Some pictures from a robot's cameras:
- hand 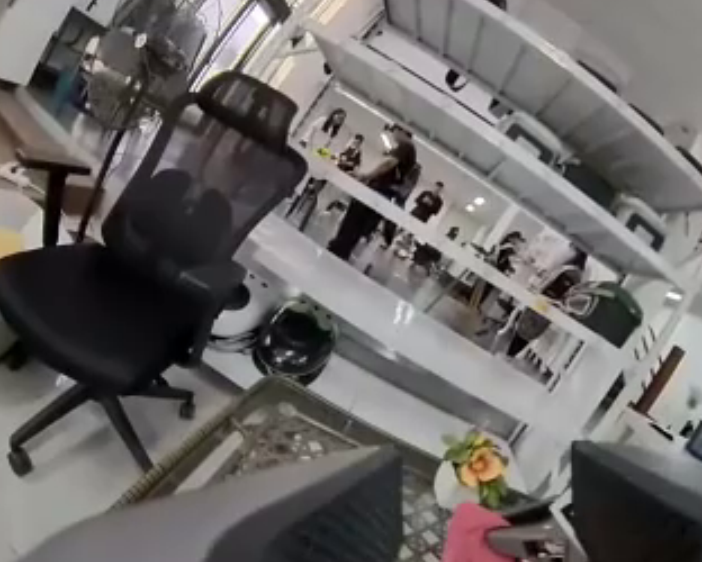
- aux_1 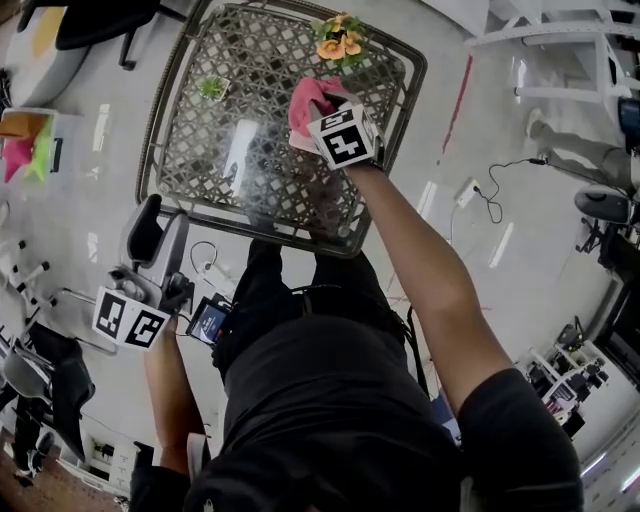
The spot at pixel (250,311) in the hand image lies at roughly one hundred forty-eight centimetres from the camera.
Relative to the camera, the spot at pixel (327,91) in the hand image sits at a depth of one hundred seventy-two centimetres.
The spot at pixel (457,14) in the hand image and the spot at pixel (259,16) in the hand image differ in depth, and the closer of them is the spot at pixel (457,14) in the hand image.
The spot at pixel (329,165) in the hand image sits one hundred nineteen centimetres from the camera.
